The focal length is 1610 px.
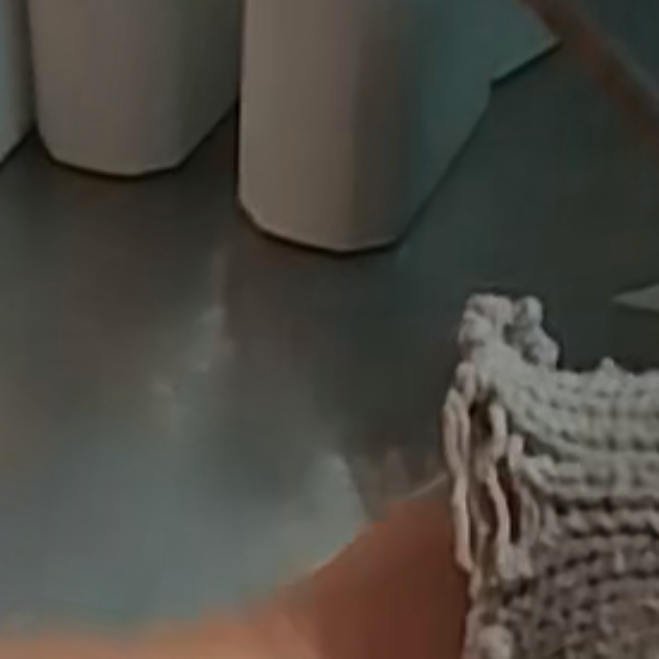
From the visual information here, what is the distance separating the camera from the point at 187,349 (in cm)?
44.2

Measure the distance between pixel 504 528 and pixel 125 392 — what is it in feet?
1.04

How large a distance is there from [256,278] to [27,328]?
0.07 meters

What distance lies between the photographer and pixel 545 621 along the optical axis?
139 mm

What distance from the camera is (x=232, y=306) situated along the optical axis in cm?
44.8

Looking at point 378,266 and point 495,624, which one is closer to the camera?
point 495,624

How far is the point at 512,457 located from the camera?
14.1cm

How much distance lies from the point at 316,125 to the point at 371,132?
0.057 feet

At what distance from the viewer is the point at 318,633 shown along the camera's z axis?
153 millimetres

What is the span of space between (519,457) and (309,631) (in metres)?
0.03

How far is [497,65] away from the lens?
46.6 cm

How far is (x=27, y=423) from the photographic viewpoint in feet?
1.55

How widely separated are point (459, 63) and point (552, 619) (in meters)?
0.33

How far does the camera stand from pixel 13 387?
46.7 centimetres

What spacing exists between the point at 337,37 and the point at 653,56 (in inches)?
3.58

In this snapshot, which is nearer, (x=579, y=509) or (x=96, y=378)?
(x=579, y=509)

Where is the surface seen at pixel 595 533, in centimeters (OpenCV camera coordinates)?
(2.2, 1.7, 13.7)

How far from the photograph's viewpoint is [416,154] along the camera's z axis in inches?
20.54

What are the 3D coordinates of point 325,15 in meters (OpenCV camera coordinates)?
(-0.001, -0.083, 0.424)

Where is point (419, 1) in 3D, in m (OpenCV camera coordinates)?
(0.022, -0.082, 0.405)
